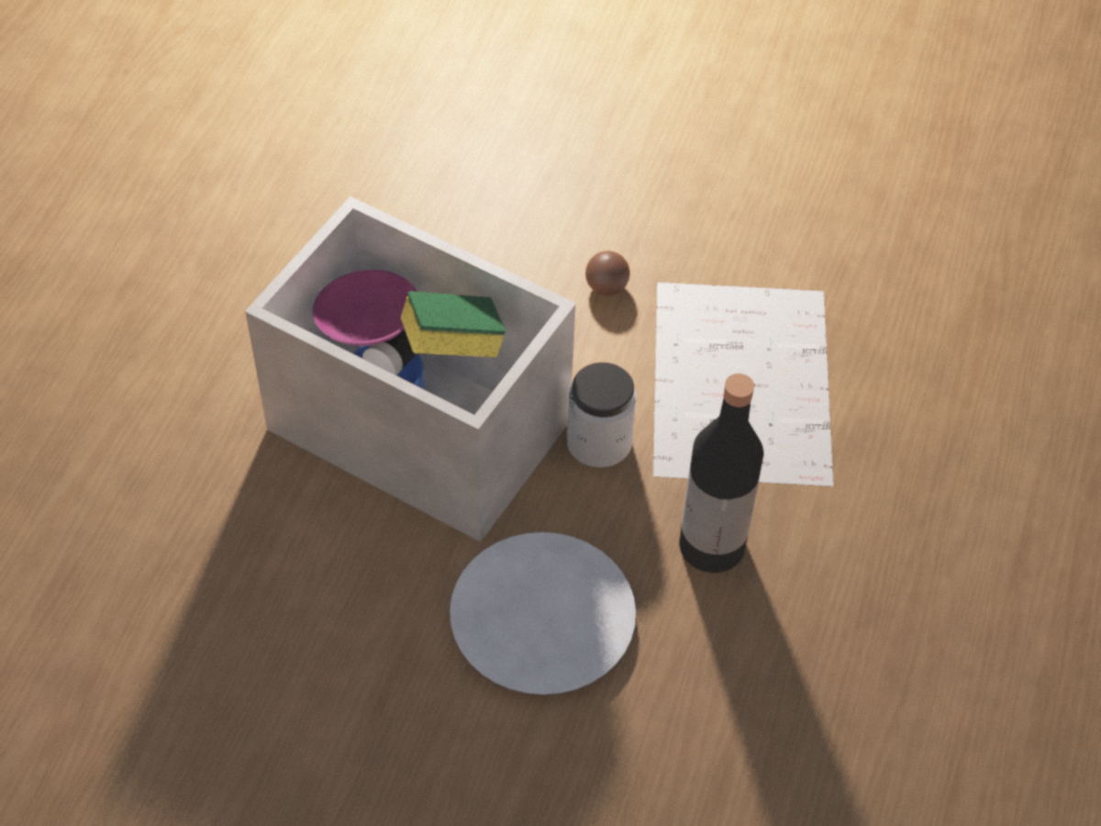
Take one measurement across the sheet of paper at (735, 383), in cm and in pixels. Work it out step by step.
Actual span ≈ 21.0 cm
Opposite edges: (655, 382), (827, 385)
Span in the image = sqrt((827 - 655)^2 + (385 - 382)^2) = 172 px
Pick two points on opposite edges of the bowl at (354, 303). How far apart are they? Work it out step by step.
Actual span ≈ 9.8 cm
Opposite edges: (319, 292), (400, 318)
Span in the image = sqrt((400 - 319)^2 + (318 - 292)^2) = 85 px
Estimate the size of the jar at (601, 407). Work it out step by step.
Actual span ≈ 12.7 cm
Opposite edges: (597, 466), (605, 361)
Span in the image = sqrt((605 - 597)^2 + (466 - 361)^2) = 105 px
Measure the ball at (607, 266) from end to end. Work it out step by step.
Actual span ≈ 5.4 cm
Opposite edges: (607, 251), (607, 295)
Span in the image = 295 - 251 = 44 px
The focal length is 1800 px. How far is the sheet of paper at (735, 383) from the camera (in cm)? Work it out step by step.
Depth = focal length * actual span / span in the image = 1800 * 21.0 / 172 = 219.8 cm
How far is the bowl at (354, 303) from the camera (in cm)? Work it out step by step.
Depth = focal length * actual span / span in the image = 1800 * 9.8 / 85 = 207.5 cm
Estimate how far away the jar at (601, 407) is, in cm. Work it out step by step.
Depth = focal length * actual span / span in the image = 1800 * 12.7 / 105 = 217.7 cm
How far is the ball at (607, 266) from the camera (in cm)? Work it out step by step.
Depth = focal length * actual span / span in the image = 1800 * 5.4 / 44 = 220.9 cm
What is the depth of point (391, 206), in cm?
234.5
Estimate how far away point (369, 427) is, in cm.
199.0
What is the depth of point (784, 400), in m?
2.170
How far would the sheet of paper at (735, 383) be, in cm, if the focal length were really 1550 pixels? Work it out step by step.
Depth = focal length * actual span / span in the image = 1550 * 21.0 / 172 = 189.2 cm
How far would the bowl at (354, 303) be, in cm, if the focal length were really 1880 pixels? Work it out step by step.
Depth = focal length * actual span / span in the image = 1880 * 9.8 / 85 = 216.8 cm
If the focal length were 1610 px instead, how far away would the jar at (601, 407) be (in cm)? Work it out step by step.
Depth = focal length * actual span / span in the image = 1610 * 12.7 / 105 = 194.7 cm
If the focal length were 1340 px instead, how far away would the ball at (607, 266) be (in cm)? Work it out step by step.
Depth = focal length * actual span / span in the image = 1340 * 5.4 / 44 = 164.5 cm
